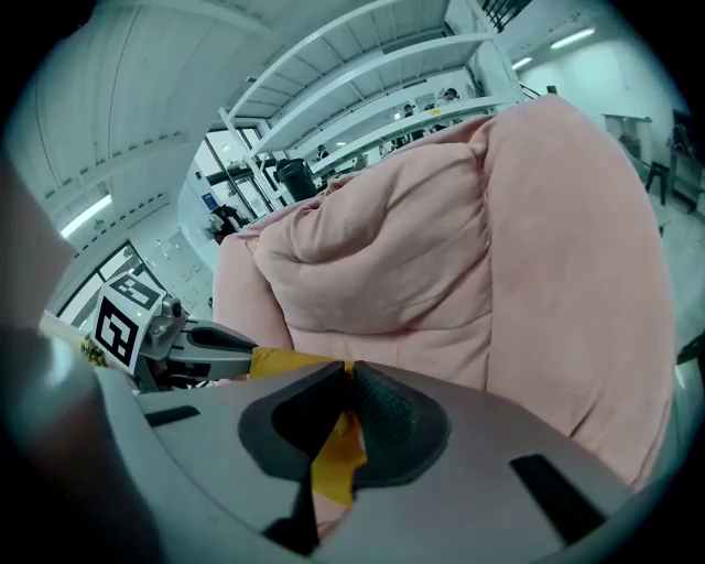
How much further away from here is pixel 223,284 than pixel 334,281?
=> About 0.092 meters
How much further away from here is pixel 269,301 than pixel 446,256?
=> About 0.162 meters
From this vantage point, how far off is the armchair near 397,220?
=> About 0.162 meters
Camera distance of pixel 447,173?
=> About 0.133 meters
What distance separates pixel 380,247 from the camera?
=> About 0.177 meters
